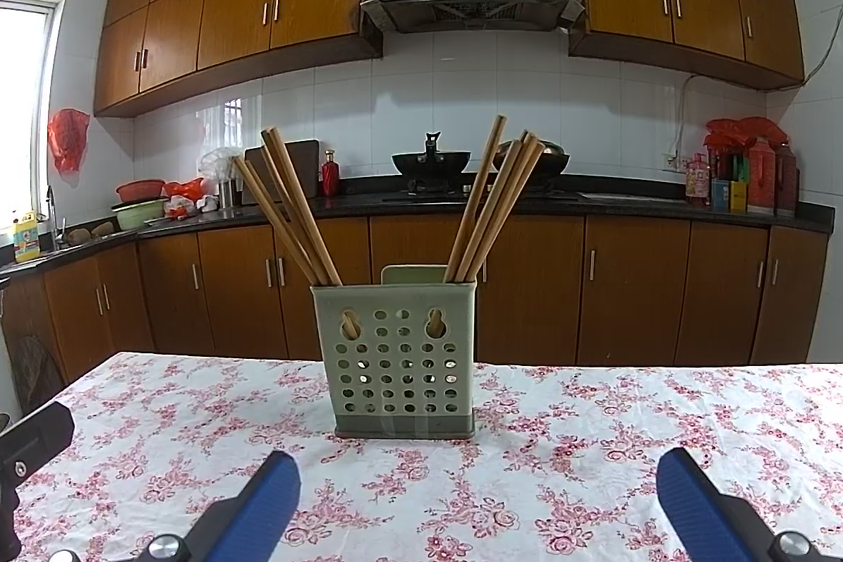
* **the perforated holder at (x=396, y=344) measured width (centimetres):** 12
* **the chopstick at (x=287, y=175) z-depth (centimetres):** 26
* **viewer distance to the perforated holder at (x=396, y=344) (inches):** 13
